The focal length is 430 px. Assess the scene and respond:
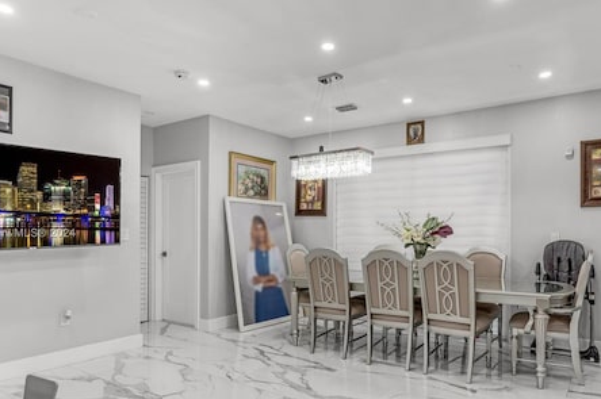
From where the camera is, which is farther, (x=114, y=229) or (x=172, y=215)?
(x=172, y=215)

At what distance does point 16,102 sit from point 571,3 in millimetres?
4351

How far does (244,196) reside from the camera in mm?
5996

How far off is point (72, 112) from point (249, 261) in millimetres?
2620

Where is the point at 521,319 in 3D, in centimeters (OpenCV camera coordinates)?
(192, 104, 353)

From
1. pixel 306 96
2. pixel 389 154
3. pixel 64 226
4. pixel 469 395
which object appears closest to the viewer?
pixel 469 395

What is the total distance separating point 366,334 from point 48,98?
13.5ft

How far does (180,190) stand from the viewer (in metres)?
5.89

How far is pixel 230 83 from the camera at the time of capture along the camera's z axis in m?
4.46

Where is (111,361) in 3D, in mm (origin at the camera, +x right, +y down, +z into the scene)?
(-1783, 1549, 4144)

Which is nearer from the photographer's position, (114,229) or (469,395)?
(469,395)

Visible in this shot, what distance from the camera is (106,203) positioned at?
14.2ft

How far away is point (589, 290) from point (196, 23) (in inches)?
169

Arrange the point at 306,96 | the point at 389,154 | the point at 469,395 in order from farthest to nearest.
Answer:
the point at 389,154 > the point at 306,96 > the point at 469,395

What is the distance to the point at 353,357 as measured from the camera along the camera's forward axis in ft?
13.8

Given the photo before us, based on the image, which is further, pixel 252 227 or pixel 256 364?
pixel 252 227

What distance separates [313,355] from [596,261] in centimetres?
304

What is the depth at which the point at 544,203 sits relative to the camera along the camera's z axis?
4490mm

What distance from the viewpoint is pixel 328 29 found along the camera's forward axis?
3.24m

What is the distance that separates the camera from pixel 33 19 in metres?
3.29

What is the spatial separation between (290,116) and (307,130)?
737mm

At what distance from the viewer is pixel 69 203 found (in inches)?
161

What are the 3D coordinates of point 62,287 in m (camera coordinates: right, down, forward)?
(-2.19, 0.83, 4.15)
